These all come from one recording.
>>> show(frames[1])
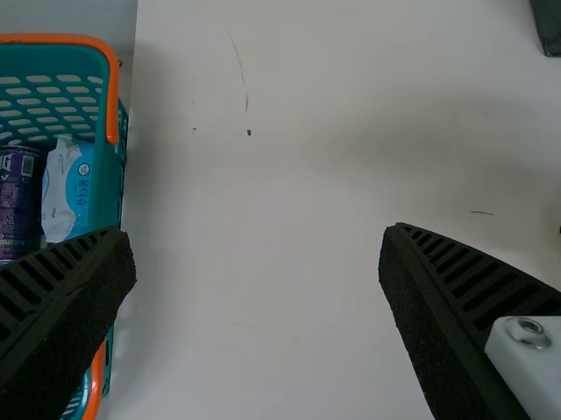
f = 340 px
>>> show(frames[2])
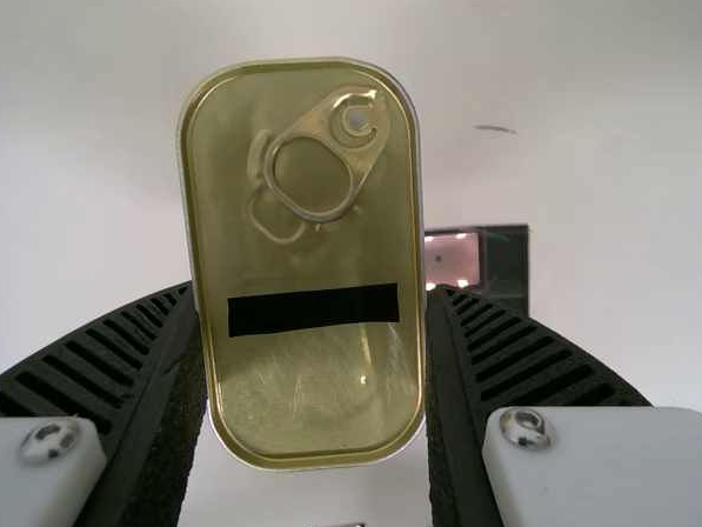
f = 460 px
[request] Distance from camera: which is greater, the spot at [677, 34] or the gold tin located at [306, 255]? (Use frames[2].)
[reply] the spot at [677, 34]
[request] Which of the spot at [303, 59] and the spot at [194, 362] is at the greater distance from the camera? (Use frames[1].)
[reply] the spot at [303, 59]
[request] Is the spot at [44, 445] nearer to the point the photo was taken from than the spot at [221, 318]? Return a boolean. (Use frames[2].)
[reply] true
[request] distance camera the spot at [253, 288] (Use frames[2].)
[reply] 4.4in
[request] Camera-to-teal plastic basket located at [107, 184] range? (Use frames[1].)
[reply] 11.4in
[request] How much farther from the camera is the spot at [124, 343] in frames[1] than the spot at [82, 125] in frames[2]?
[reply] 2.4in
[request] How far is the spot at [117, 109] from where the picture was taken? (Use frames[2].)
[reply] 9.6in
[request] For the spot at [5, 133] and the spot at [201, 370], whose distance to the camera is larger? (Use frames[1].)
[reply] the spot at [5, 133]
